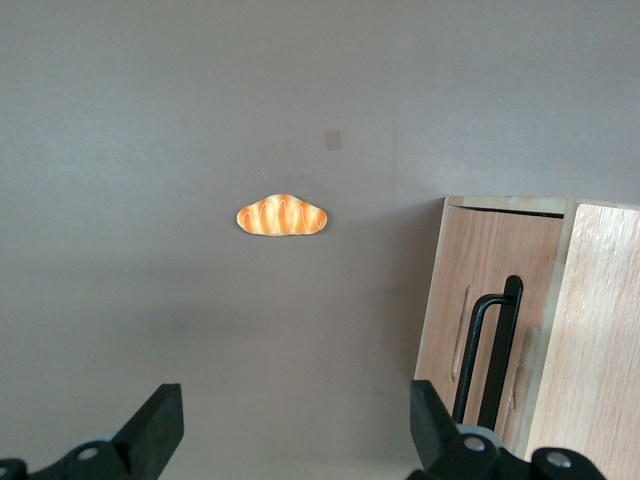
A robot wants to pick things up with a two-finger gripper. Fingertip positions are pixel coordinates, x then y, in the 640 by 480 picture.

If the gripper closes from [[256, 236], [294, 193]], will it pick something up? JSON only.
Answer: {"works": true}

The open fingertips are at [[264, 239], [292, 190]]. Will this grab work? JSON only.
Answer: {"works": true}

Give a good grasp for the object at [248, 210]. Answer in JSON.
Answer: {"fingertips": [[282, 188], [282, 240]]}

